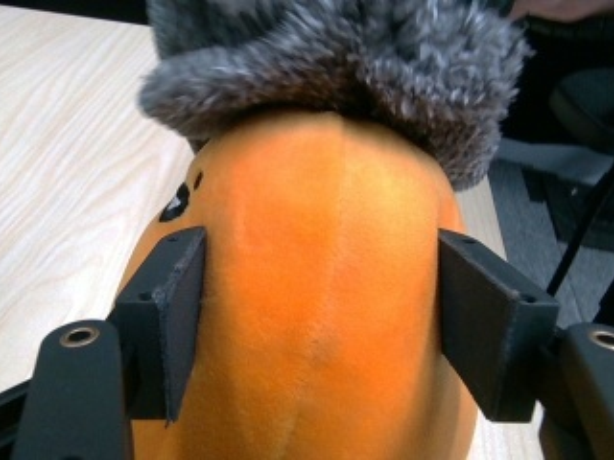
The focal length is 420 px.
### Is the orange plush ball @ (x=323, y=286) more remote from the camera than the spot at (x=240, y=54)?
No.

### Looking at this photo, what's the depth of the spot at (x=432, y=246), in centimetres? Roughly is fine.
9 cm.

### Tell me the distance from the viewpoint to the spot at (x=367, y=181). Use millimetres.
85 mm.

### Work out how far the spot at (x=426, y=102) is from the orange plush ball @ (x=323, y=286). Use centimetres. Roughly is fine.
5 cm.

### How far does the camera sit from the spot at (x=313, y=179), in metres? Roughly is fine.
0.08 m.

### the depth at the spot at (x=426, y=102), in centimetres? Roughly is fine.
10 cm.

